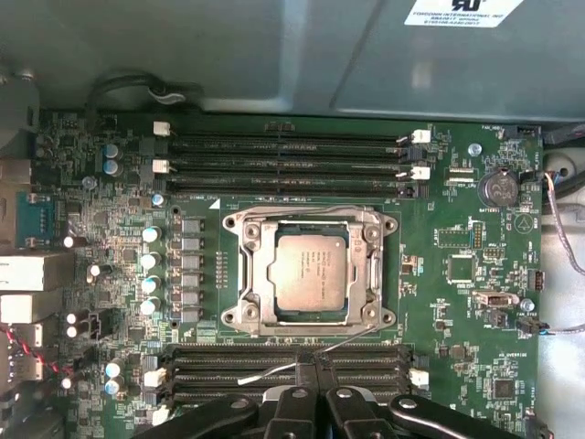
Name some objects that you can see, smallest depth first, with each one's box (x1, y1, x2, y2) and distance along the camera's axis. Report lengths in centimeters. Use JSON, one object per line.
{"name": "black cable", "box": [86, 73, 166, 133], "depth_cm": 17.1}
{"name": "red cable", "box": [0, 327, 69, 373], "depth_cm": 18.0}
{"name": "silver capacitor", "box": [66, 321, 90, 338], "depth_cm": 19.5}
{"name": "silver capacitor", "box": [63, 236, 89, 249], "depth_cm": 19.5}
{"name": "silver capacitor", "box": [66, 309, 90, 325], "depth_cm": 19.6}
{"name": "silver capacitor", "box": [90, 264, 113, 277], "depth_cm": 19.6}
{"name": "silver capacitor", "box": [105, 358, 125, 379], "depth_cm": 20.1}
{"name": "silver capacitor", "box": [104, 376, 126, 396], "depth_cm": 20.1}
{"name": "silver capacitor", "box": [141, 252, 162, 270], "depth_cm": 20.2}
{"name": "silver capacitor", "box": [140, 296, 161, 316], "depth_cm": 20.2}
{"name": "metal CPU socket bracket", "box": [221, 206, 399, 337], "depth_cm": 20.5}
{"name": "black memory slot", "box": [176, 166, 398, 183], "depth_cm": 20.6}
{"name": "black memory slot", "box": [167, 179, 399, 197], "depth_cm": 20.9}
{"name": "green motherboard", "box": [16, 112, 543, 439], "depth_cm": 21.1}
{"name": "black memory slot", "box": [169, 134, 408, 155], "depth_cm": 21.2}
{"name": "black memory slot", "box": [171, 156, 409, 179], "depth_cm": 21.3}

